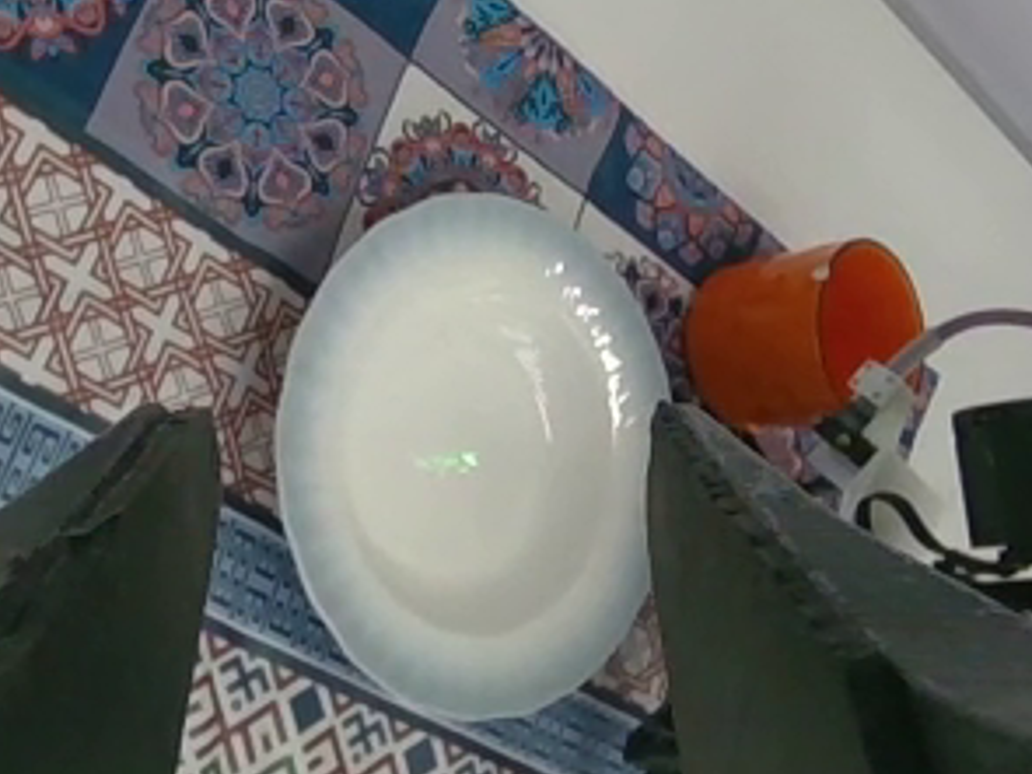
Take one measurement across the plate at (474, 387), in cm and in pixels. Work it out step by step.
Physical span ~ 20.5 cm
Edges: (440, 714), (493, 198)
Span in the image = sqrt((493 - 440)**2 + (714 - 198)**2) = 519 px
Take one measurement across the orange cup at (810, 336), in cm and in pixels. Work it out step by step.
Physical span ~ 11.6 cm
Edges: (691, 360), (921, 314)
Span in the image = sqrt((921 - 691)**2 + (360 - 314)**2) = 235 px
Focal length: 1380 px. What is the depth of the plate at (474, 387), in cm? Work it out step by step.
Distance from the camera = focal length * physical span / span in the image = 1380 * 20.5 / 519 = 54.5 cm
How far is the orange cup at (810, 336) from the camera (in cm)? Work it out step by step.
Distance from the camera = focal length * physical span / span in the image = 1380 * 11.6 / 235 = 68.1 cm
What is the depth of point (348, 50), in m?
0.581
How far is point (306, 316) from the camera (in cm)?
50.7
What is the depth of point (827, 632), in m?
0.084
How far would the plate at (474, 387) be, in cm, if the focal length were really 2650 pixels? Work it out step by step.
Distance from the camera = focal length * physical span / span in the image = 2650 * 20.5 / 519 = 104.7 cm
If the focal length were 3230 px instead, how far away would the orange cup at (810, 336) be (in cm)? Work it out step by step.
Distance from the camera = focal length * physical span / span in the image = 3230 * 11.6 / 235 = 159.4 cm
